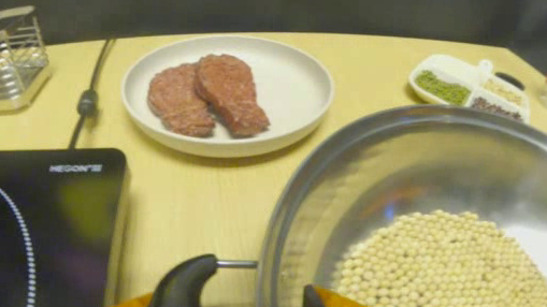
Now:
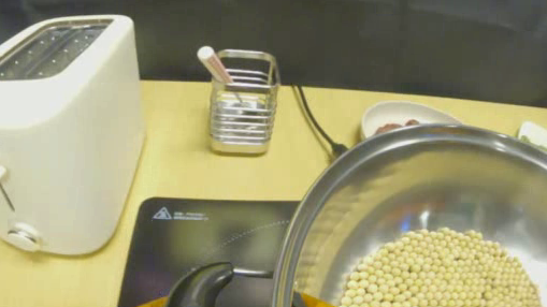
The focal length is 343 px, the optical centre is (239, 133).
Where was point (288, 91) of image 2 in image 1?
[98, 45]
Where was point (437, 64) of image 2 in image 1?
out of view
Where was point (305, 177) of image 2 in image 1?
[45, 134]
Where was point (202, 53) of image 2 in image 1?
out of view
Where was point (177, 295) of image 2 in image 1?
on the gripper
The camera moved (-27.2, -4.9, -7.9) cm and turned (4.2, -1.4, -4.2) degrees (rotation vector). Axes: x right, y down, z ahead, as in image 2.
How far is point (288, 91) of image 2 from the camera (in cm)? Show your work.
Match in image 1: (98, 45)
Lens distortion: too large to triangulate
Estimated depth ≈ 57.8 cm
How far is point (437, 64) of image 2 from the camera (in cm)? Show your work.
Match in image 1: out of view, so can't triangulate
Estimated depth ≈ 61.6 cm
